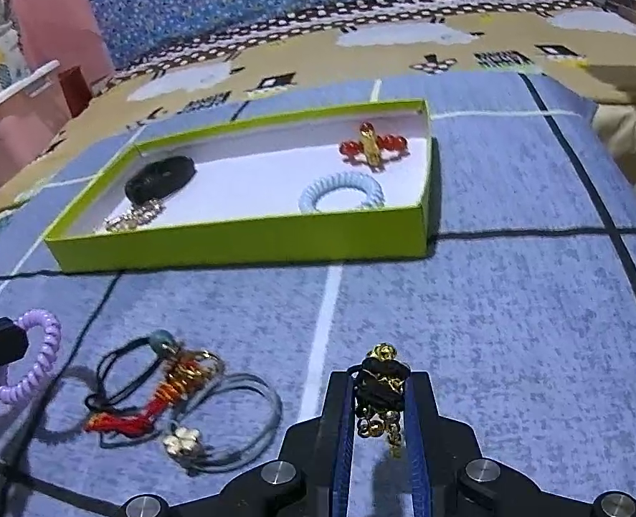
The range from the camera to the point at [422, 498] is 7.3 centimeters.
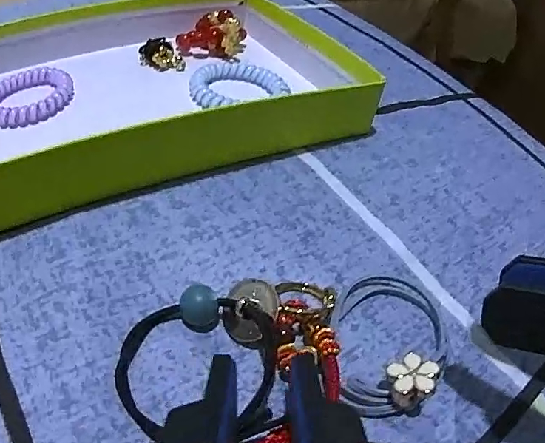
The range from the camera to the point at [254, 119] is 18.9 centimeters.
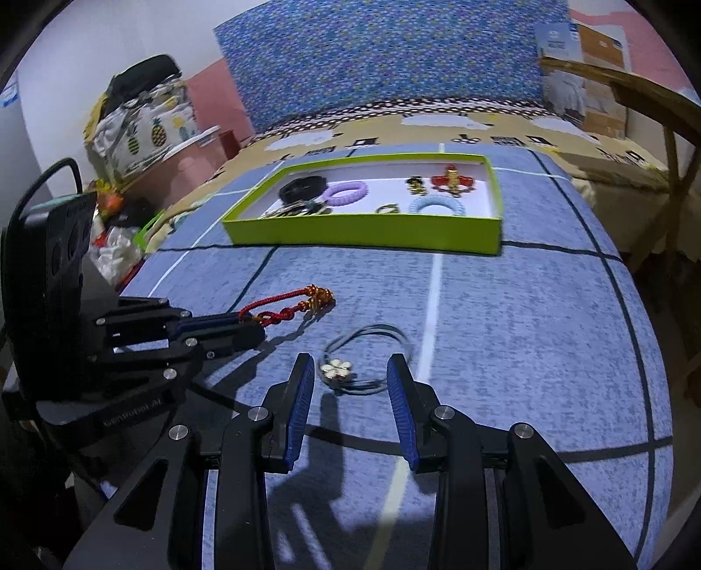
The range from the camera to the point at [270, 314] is 17.1 centimeters.
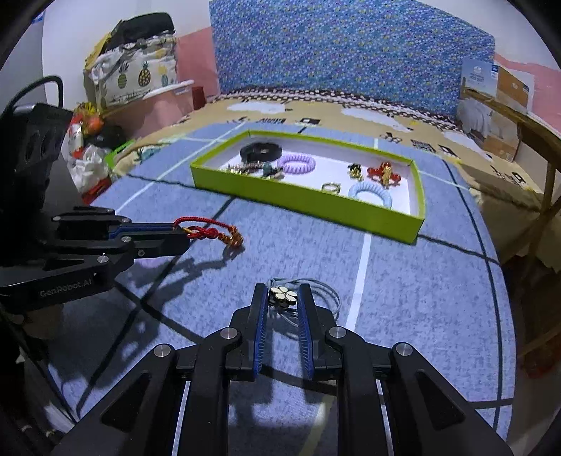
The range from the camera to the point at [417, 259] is 17.6 centimeters.
